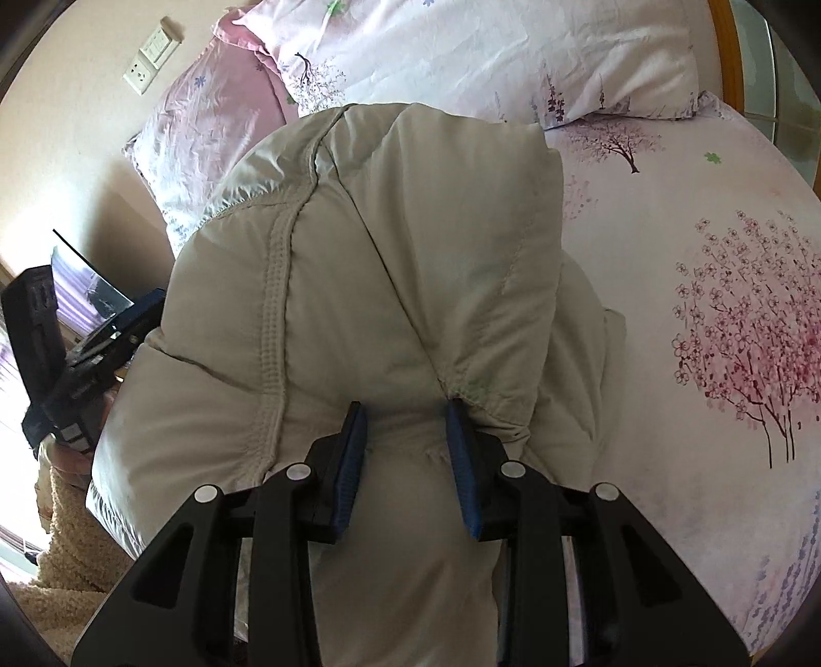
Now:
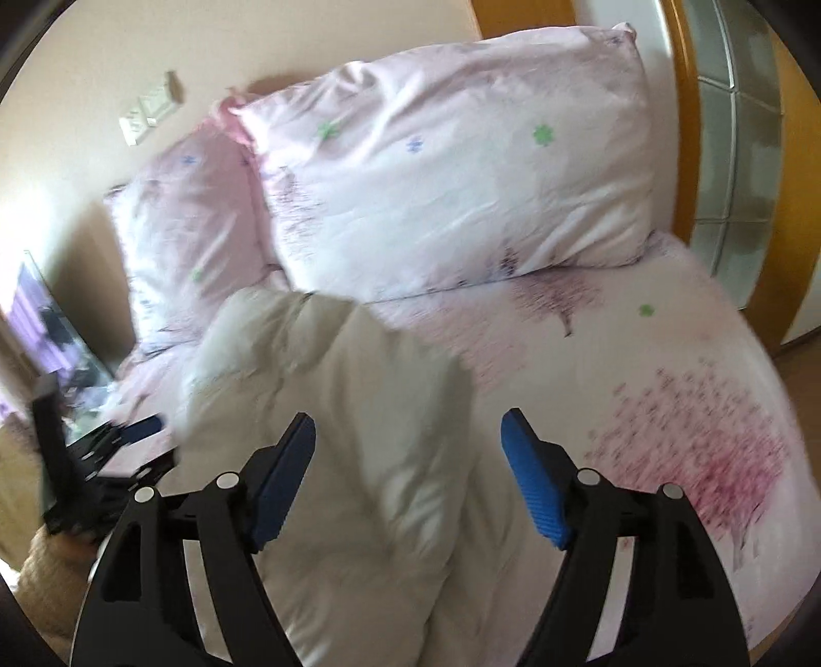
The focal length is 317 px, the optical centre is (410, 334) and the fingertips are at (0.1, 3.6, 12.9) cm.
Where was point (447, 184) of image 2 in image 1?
[469, 28]
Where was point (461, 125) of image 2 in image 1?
out of view
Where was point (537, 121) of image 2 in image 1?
out of view
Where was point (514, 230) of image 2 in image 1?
[553, 67]
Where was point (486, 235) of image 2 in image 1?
[524, 74]
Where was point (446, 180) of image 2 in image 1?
[467, 25]
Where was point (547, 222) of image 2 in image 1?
[588, 59]
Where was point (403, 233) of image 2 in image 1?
[432, 84]
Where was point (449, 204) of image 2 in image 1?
[477, 47]
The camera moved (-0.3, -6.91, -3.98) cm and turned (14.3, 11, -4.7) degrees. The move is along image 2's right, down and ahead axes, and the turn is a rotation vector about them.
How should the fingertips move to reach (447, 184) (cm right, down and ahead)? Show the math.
Match in image 1: (469, 28)
Lens distortion: too large to triangulate
Estimated depth ≈ 27.9 cm
Right of the camera ≈ 3.6 cm
Down from the camera ≈ -14.4 cm
From the fingertips = (right, down, depth) − fingertips = (3.6, -14.4, 27.9) − (0.1, 3.6, 12.9) = (3.5, -18.0, 15.0) cm
Between the fingers? no
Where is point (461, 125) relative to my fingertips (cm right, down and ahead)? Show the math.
Match in image 1: out of view, so can't triangulate
Estimated depth ≈ 24.1 cm
Right of the camera ≈ 4.7 cm
Down from the camera ≈ -19.1 cm
From the fingertips = (right, down, depth) − fingertips = (4.7, -19.1, 24.1) − (0.1, 3.6, 12.9) = (4.6, -22.7, 11.2) cm
Between the fingers? no
